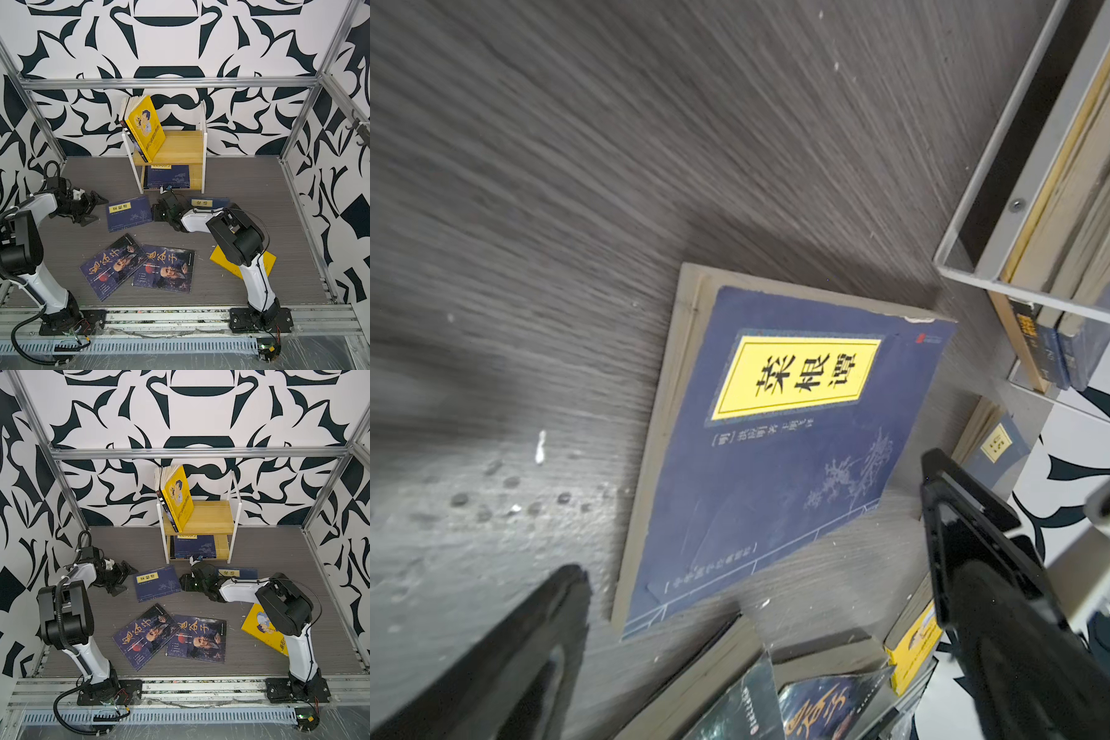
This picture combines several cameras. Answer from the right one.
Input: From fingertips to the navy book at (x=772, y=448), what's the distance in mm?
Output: 80
